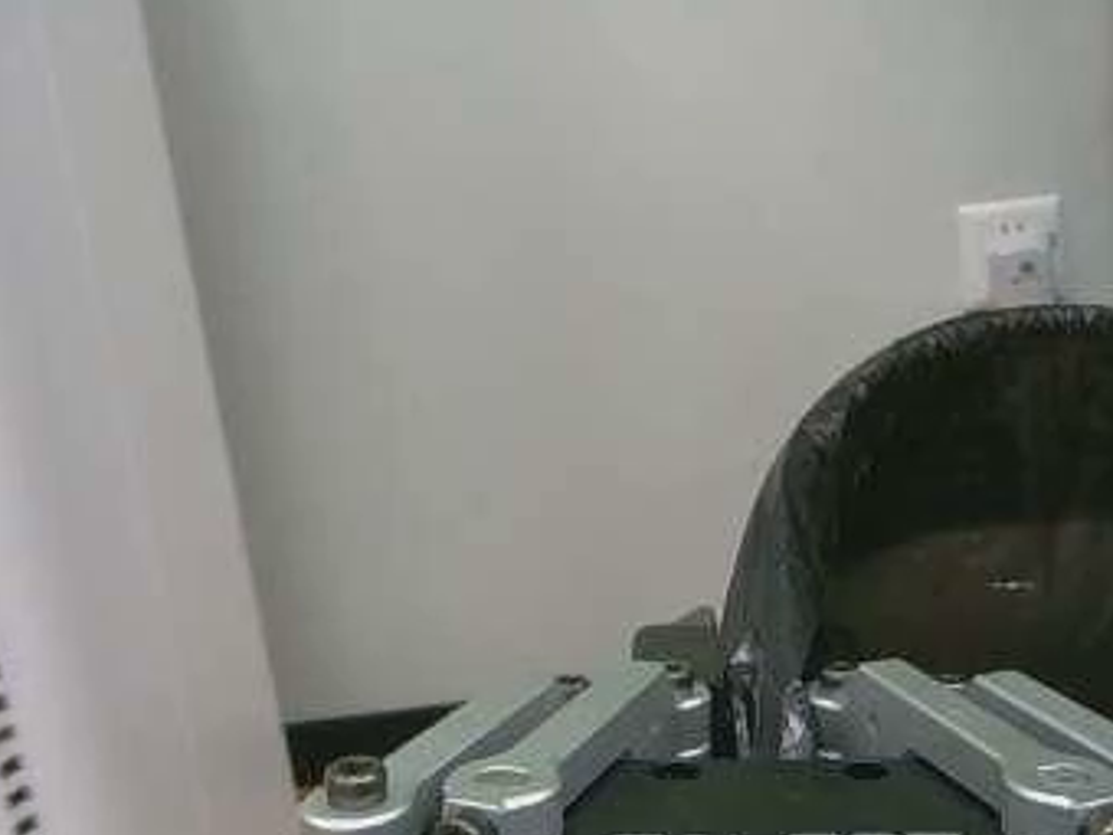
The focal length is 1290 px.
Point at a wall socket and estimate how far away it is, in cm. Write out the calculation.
Pixel: (1016, 234)
Edges: (959, 254), (1057, 249)
Apparent span = √((1057 − 959)² + (254 − 249)²) = 98 px
Physical span ≈ 7.8 cm
Distance from the camera = focal length × physical span ÷ apparent span = 1290 × 7.8 ÷ 98 = 102.7 cm
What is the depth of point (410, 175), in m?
1.021
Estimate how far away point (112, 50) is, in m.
0.684
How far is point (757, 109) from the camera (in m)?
1.021
